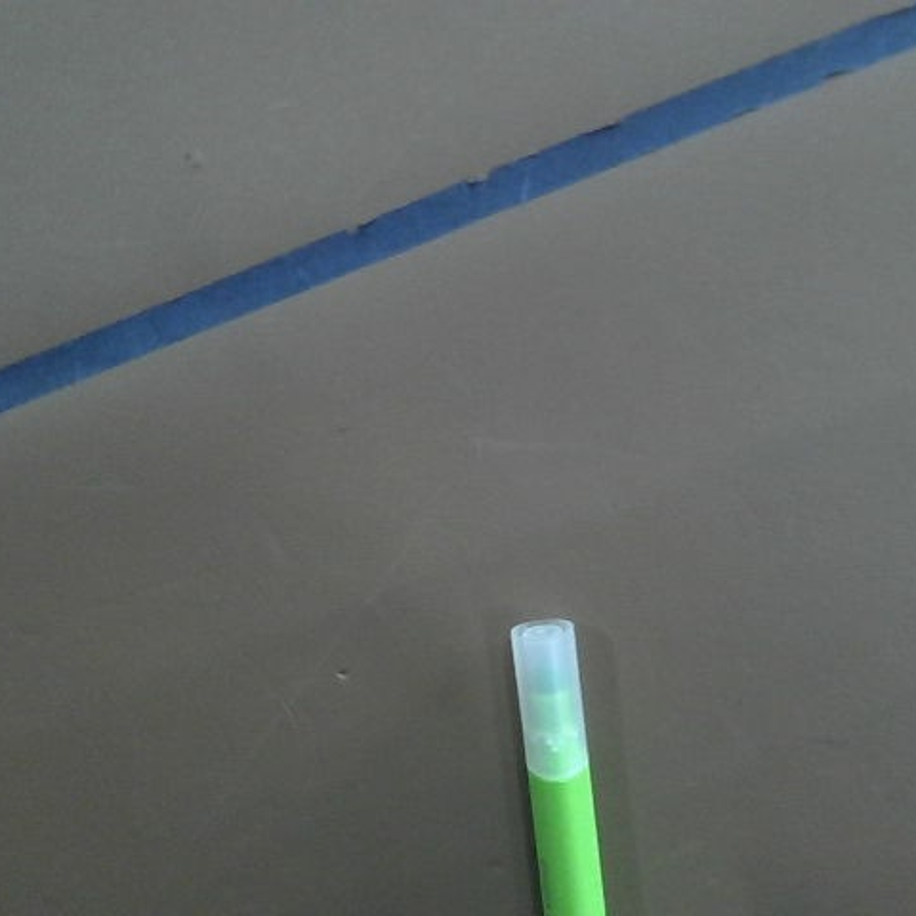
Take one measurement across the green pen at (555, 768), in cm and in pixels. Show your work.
True size ≈ 1.4 cm
Edges: (530, 772), (589, 765)
Apparent size = sqrt((589 - 530)^2 + (772 - 765)^2) = 59 px
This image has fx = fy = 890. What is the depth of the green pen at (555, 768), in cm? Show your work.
Distance = focal length * true size / apparent size = 890 * 1.4 / 59 = 21.1 cm
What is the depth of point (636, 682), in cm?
22.4
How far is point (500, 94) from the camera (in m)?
0.208
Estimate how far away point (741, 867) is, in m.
0.230
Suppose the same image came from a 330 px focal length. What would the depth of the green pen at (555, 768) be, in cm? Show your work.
Distance = focal length * true size / apparent size = 330 * 1.4 / 59 = 7.8 cm
